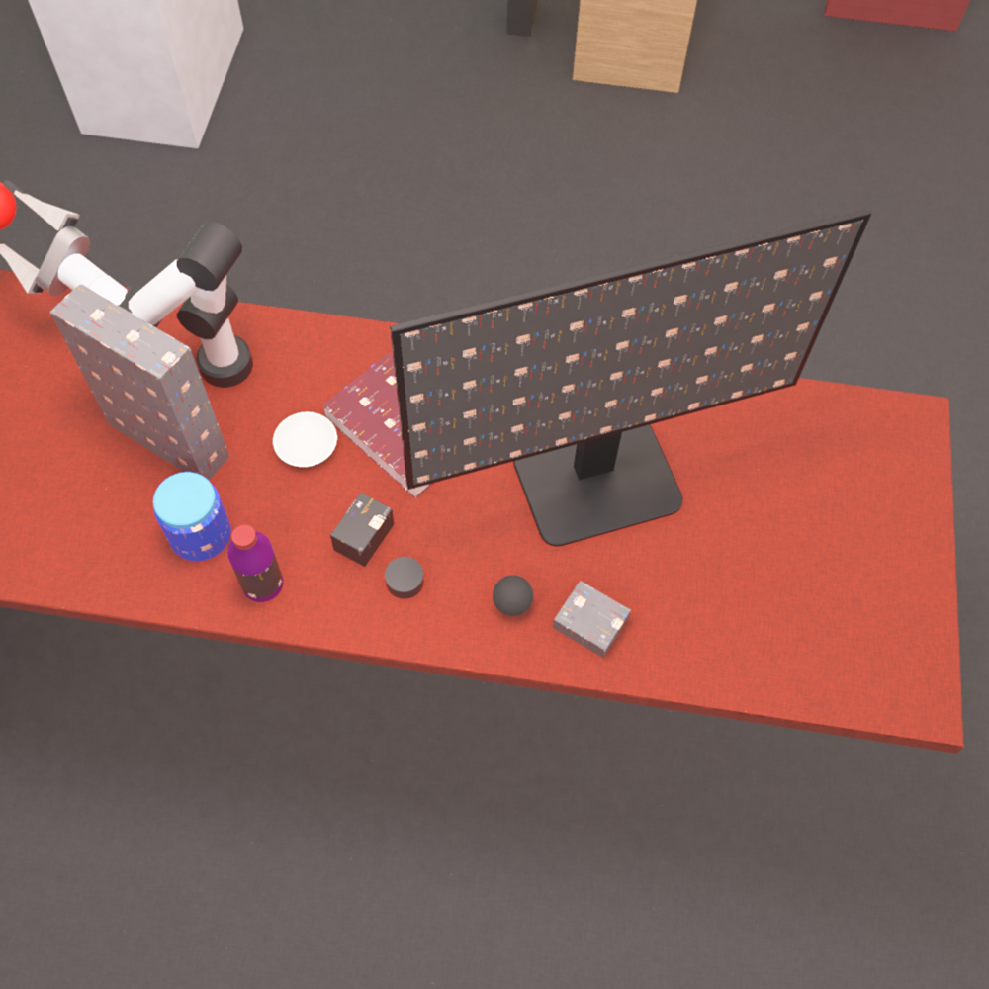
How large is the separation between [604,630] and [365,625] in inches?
12.95

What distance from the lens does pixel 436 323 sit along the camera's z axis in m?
1.233

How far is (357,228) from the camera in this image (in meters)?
2.909

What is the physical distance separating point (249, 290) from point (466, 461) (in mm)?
1488

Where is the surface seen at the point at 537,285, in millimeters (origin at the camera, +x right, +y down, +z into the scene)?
(106, -517, 2832)

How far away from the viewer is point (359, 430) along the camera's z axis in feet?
5.560

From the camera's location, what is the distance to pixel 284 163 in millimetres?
3011

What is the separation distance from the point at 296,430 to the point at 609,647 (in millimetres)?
571

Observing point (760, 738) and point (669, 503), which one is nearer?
point (669, 503)

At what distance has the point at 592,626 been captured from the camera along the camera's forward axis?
1.553m

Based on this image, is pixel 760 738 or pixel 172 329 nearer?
pixel 172 329

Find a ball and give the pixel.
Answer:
[512,595]

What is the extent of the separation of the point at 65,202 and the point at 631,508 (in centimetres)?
197.3

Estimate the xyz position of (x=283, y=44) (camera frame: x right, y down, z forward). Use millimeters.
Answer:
(-595, -1266, 3225)

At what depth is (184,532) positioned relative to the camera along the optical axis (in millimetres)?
1541

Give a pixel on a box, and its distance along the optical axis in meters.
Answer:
[142, 381], 1.484 meters

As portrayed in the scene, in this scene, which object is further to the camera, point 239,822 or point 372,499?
point 239,822

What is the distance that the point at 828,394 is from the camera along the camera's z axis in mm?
1777

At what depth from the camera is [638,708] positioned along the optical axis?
232.0cm
